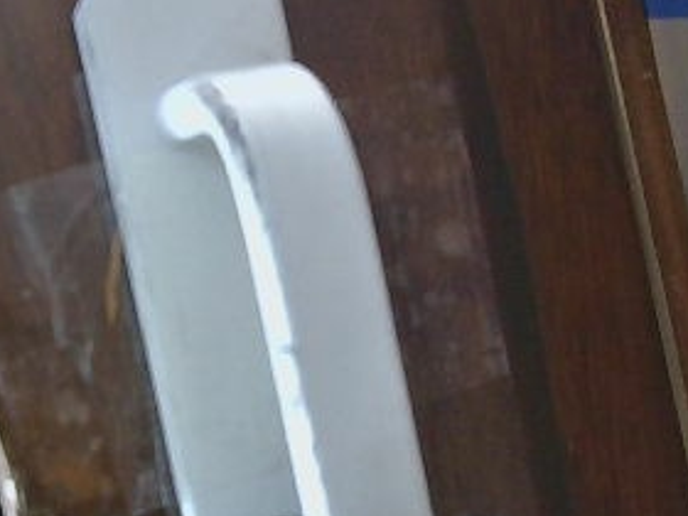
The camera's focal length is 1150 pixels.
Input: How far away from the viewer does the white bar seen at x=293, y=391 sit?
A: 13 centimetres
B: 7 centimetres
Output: A
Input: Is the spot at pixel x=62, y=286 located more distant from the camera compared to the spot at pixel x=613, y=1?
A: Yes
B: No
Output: B
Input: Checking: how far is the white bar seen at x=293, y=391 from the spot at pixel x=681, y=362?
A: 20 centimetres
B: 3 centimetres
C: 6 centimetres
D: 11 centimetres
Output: A
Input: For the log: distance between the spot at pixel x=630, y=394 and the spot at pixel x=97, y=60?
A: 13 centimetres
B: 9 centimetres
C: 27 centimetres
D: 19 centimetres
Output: D
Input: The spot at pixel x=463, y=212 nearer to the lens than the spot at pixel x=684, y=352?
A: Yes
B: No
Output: A
